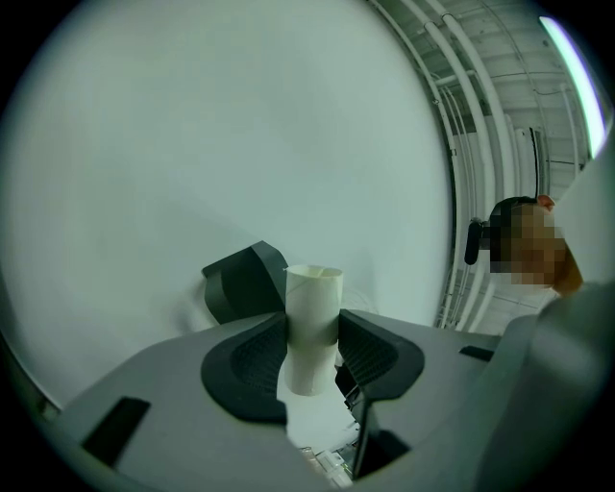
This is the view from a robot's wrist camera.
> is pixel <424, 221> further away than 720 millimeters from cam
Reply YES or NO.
NO
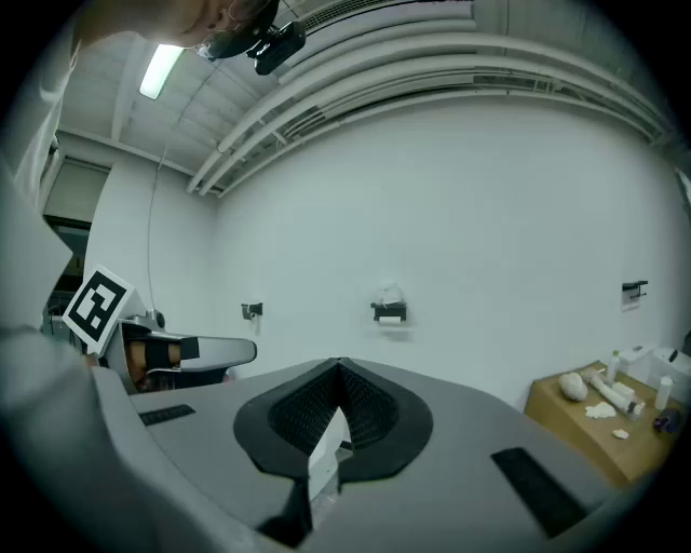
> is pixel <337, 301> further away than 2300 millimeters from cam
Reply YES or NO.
NO
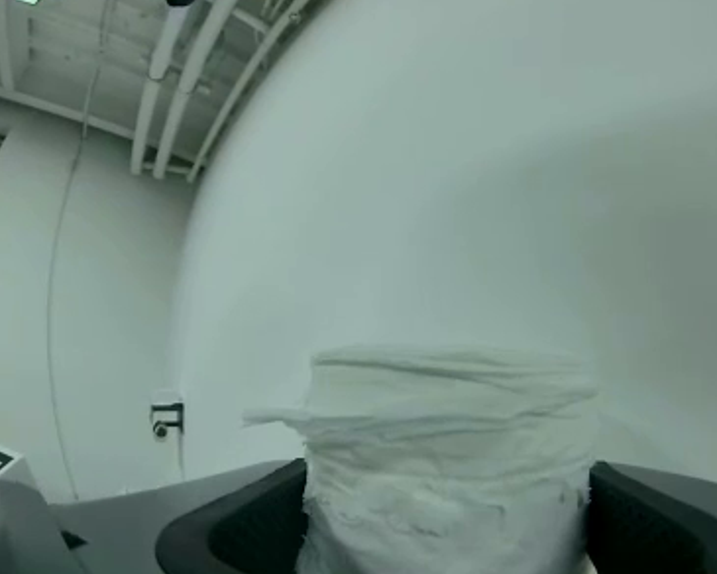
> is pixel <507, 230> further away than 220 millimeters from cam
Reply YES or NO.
NO
